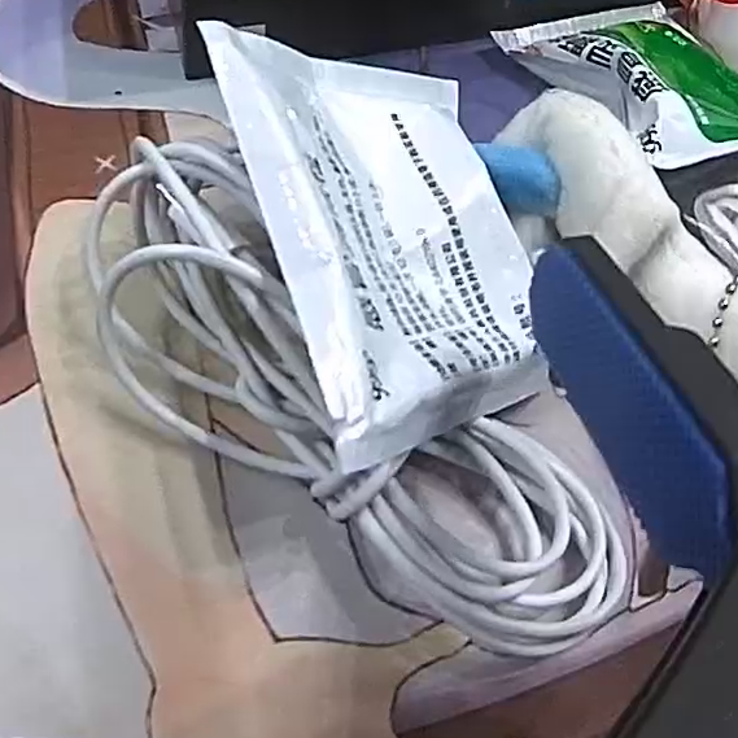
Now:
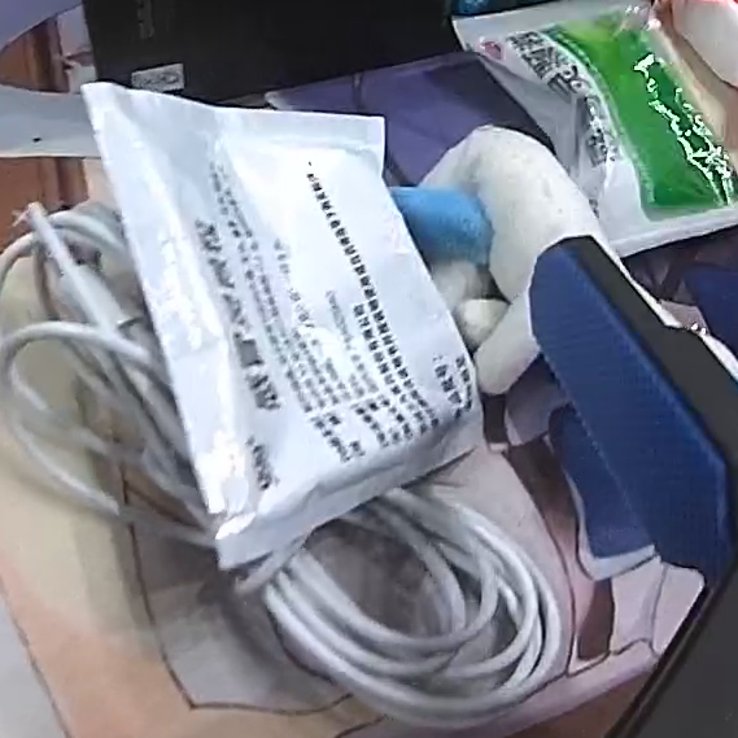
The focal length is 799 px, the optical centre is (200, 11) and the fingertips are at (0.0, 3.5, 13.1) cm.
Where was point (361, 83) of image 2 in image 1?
[427, 55]
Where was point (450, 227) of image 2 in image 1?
[523, 180]
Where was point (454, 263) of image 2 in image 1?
[524, 216]
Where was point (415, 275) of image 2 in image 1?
[496, 220]
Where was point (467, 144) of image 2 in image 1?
[538, 105]
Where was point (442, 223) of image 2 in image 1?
[516, 176]
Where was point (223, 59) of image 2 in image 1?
[307, 22]
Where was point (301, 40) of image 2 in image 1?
[377, 10]
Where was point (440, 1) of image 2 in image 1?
out of view
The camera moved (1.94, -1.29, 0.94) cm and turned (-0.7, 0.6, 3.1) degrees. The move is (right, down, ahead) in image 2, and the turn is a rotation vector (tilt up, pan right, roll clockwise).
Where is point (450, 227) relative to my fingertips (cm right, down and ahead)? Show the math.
In image 1: (523, 180)
Lens distortion: significant, but it mostly cancels in the depth
Corrected for the turn = (523, 180) rotated by (0.7, -0.6, -3.1) degrees = (521, 152)
Shift in y = 152 − 227 = -75 px
Pixels from centre = 152 − 11 = 141 px
Depth = (focal length × move down − pixels from centre × move ahead) ÷ shift = (799 × (-1.29) − 141 × 0.94) ÷ (-75) = (-1030.71 − 132.54) ÷ (-75) = -1163.25 ÷ (-75) = 15.5 cm
Right of the camera ≈ 5.2 cm
Down from the camera ≈ 4.5 cm
Offset = (right, down, depth) − fingertips = (5.2, 4.5, 15.5) − (0.0, 3.5, 13.1) = (5.2, 1.0, 2.4) cm
Between the fingers? no
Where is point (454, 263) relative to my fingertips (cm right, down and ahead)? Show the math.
In image 1: (524, 216)
Lens distortion: significant, but it mostly cancels in the depth
Corrected for the turn = (524, 216) rotated by (0.7, -0.6, -3.1) degrees = (524, 187)
Shift in y = 187 − 263 = -76 px
Pixels from centre = 187 − 11 = 176 px
Depth = (focal length × move down − pixels from centre × move ahead) ÷ shift = (799 × (-1.29) − 176 × 0.94) ÷ (-76) = (-1030.71 − 165.44) ÷ (-76) = -1196.15 ÷ (-76) = 15.7 cm
Right of the camera ≈ 5.4 cm
Down from the camera ≈ 5.4 cm
Offset = (right, down, depth) − fingertips = (5.4, 5.4, 15.7) − (0.0, 3.5, 13.1) = (5.4, 1.9, 2.6) cm
Between the fingers? no
